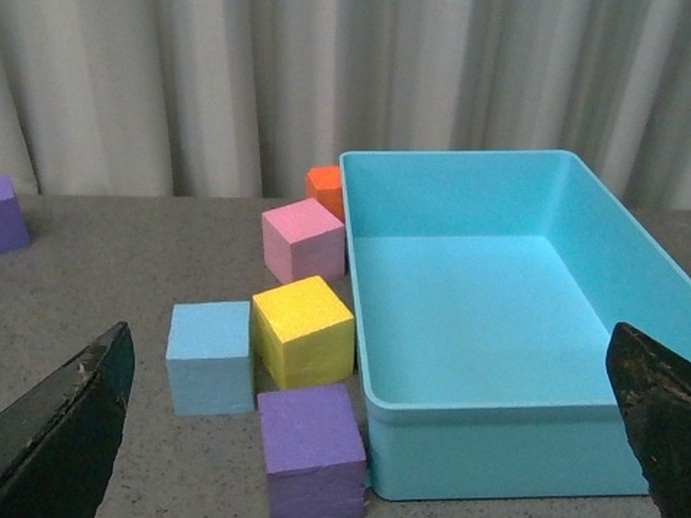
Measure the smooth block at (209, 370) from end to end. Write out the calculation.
Actual span ≈ 8.2 cm
Opposite edges: (206, 304), (212, 414)
Span in the image = √((212 - 206)² + (414 - 304)²) = 110 px
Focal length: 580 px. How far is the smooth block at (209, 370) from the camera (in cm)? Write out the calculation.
Depth = focal length × actual span / span in the image = 580 × 8.2 / 110 = 43.2 cm
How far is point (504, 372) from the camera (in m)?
0.47
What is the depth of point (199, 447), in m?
0.41
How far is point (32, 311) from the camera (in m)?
0.54
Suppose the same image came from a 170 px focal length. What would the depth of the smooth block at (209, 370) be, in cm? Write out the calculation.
Depth = focal length × actual span / span in the image = 170 × 8.2 / 110 = 12.7 cm
